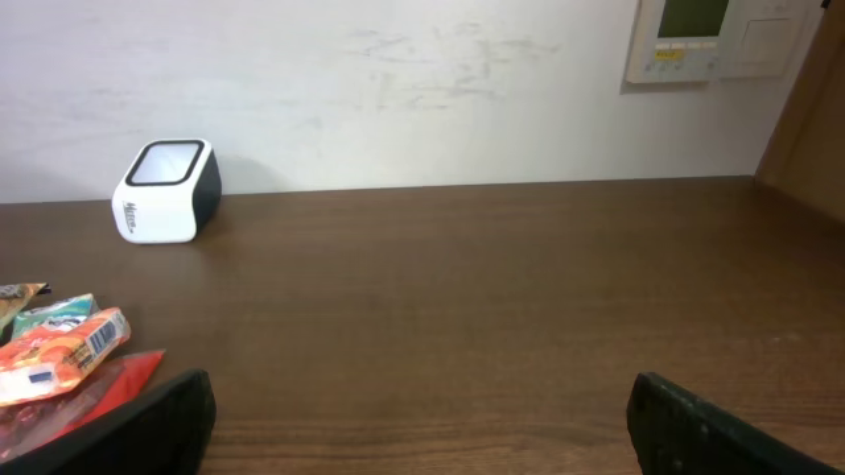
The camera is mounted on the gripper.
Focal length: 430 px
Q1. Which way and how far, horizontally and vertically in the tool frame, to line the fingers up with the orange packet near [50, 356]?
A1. 0.216 m to the left, 0.097 m down

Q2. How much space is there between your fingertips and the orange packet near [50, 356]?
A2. 0.267 m

